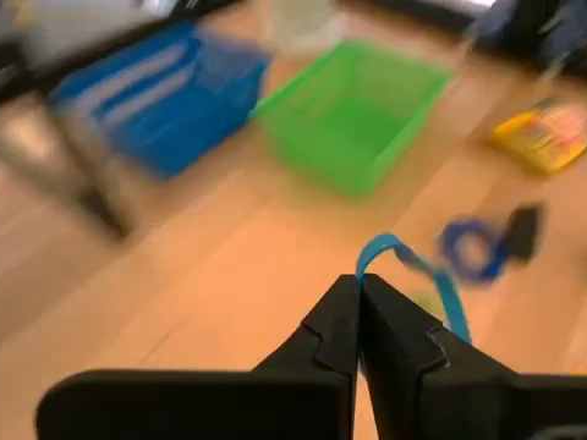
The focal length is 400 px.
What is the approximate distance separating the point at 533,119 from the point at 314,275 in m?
0.292

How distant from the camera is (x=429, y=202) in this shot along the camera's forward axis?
1.079 ft

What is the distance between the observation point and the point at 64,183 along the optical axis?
34.1cm

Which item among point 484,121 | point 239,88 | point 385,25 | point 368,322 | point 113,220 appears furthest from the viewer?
point 385,25

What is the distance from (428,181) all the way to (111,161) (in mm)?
280

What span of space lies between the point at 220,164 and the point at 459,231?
0.691 ft

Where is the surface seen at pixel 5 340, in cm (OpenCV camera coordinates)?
(-17.7, 7.4, 25.3)

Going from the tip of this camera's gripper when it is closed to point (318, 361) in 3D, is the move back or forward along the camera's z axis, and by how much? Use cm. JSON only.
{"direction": "back", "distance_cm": 4.8}

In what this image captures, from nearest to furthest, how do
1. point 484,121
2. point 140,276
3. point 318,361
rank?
point 318,361
point 140,276
point 484,121

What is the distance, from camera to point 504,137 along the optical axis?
0.371 metres

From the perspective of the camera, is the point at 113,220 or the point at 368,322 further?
the point at 113,220

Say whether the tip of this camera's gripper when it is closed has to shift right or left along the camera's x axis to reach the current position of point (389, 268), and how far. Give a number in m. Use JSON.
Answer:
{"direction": "right", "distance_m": 0.053}

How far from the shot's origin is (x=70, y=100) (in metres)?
0.339

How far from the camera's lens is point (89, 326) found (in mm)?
258

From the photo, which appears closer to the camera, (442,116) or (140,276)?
(140,276)

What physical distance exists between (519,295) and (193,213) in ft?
0.826

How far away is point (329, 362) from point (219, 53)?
39.2 cm

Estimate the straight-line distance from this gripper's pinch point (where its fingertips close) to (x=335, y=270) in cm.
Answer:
17.8

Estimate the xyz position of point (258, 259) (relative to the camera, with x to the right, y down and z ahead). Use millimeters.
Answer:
(-25, 29, 291)

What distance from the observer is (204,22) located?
1.754 feet

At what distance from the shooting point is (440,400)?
0.051 metres

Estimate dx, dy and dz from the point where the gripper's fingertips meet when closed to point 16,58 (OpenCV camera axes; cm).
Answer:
(-14.3, -9.4, 8.0)

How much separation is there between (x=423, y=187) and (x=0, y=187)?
13.92 inches

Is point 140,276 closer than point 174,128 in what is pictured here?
Yes

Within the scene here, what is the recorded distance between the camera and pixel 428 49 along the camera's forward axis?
19.82 inches

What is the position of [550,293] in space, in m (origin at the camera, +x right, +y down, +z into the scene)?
(0.185, 0.053, 0.271)

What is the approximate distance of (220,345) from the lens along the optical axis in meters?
0.250
